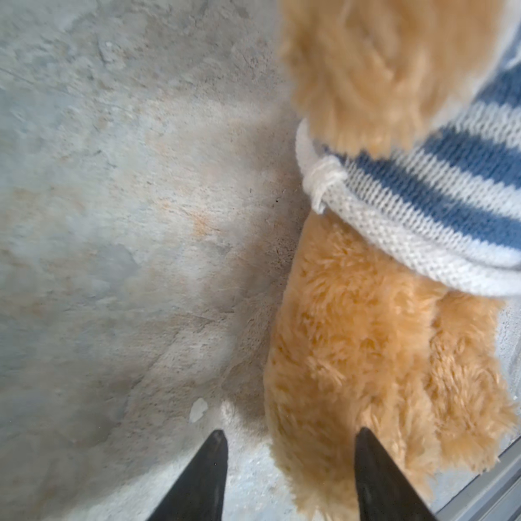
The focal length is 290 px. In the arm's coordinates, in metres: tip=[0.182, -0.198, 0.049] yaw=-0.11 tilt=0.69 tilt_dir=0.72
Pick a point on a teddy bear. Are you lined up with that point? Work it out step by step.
Teddy bear: at (479, 111)
Where the gripper would land if it went straight down: (240, 399)
Error right in the picture ~ 0.026 m
Error up in the picture ~ 0.086 m
Picture right, in the arm's axes = (cos(yaw), sin(yaw)) = (cos(-0.11), sin(-0.11)) = (0.994, -0.110)
Picture up, in the arm's axes = (-sin(yaw), cos(yaw)) = (0.110, 0.994)
Move = error right * picture right + error up * picture up = 0.026 * (0.994, -0.110) + 0.086 * (0.110, 0.994) = (0.035, 0.083) m
Target = tip + move = (0.182, -0.198) + (0.035, 0.083) = (0.217, -0.115) m
Distance to move = sqrt(0.035**2 + 0.083**2) = 0.090 m
Lined up (within 0.02 m)? 0.090 >= 0.02, so no
